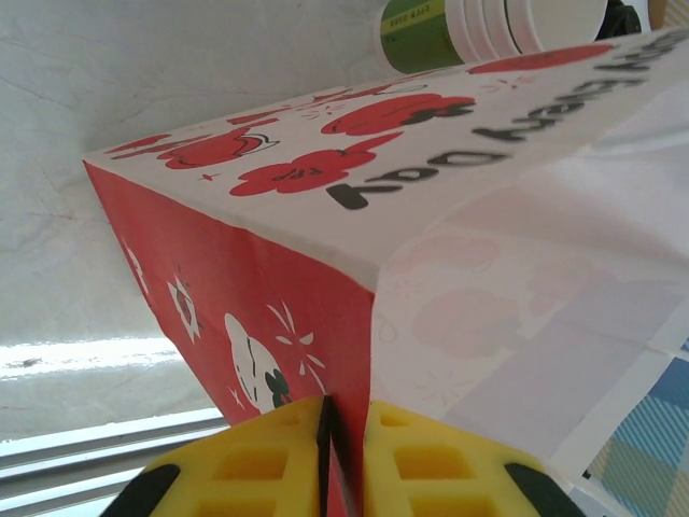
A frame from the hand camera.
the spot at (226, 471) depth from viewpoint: 6.9 centimetres
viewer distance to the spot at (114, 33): 26.1 centimetres
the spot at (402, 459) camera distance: 6.9 centimetres
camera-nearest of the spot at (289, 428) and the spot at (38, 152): the spot at (289, 428)
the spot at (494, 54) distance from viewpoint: 27.6 centimetres
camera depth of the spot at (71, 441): 29.6 centimetres
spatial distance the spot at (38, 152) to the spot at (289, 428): 26.5 centimetres
